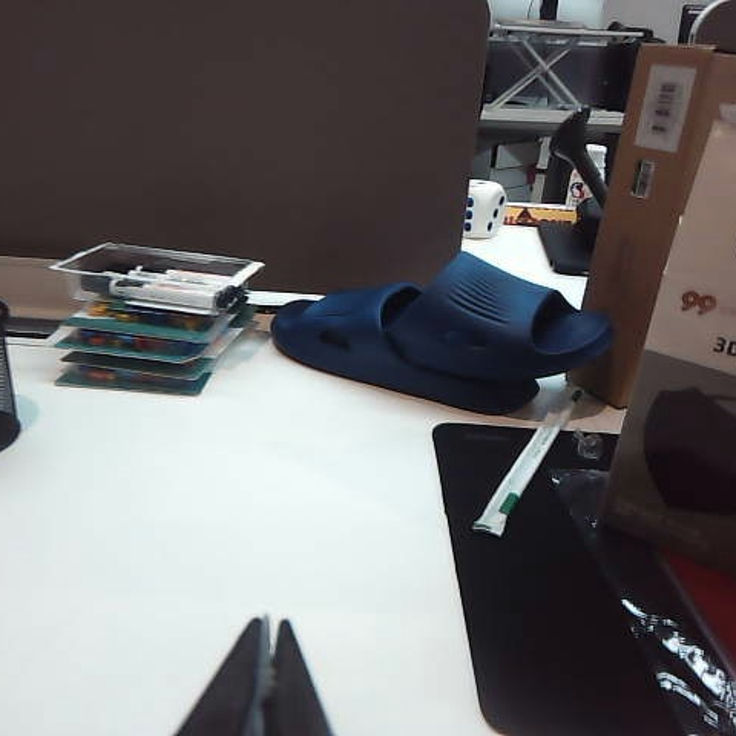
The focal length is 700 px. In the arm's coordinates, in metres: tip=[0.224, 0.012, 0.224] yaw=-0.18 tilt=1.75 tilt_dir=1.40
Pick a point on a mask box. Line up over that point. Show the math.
Mask box: pixel (713, 479)
Going straight down, the gripper lands: below the image
Error right in the image ≈ 0.226 m
Error up in the image ≈ 0.278 m
Image right, in the arm's axes = (cos(yaw), sin(yaw)) = (cos(-0.18), sin(-0.18)) = (0.984, -0.179)
Image up, in the arm's axes = (-sin(yaw), cos(yaw)) = (0.179, 0.984)
Move = error right * image right + error up * image up = 0.226 * (0.984, -0.179) + 0.278 * (0.179, 0.984) = (0.272, 0.233) m
Goal = tip + move = (0.224, 0.012) + (0.272, 0.233) = (0.496, 0.245) m
Length of the move = sqrt(0.272^2 + 0.233^2) = 0.358 m
Lined up before the move (within 0.02 m)? 0.358 >= 0.02, so no
